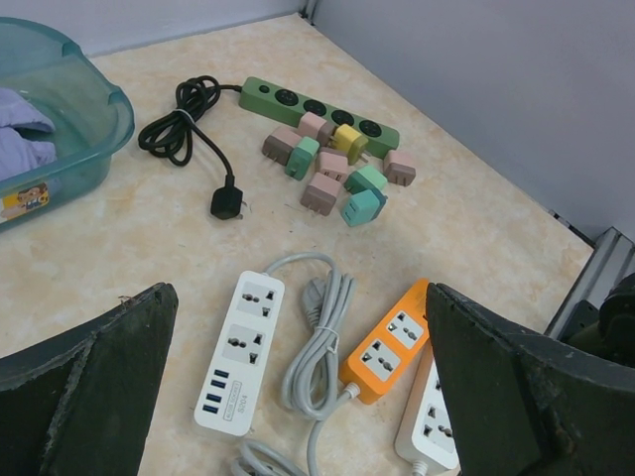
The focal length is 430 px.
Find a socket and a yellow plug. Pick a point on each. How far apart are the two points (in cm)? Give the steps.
Socket: pixel (226, 402), depth: about 36.3 cm
Yellow plug: pixel (375, 364), depth: about 42.2 cm
Offset across the image: about 13.7 cm
Depth offset = 42.2 - 36.3 = 5.9 cm
Distance = sqrt(offset across the image^2 + depth offset^2) = sqrt(13.7^2 + 5.9^2) = 14.9 cm
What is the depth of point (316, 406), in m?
0.379
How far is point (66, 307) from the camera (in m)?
0.402
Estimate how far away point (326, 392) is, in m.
0.391
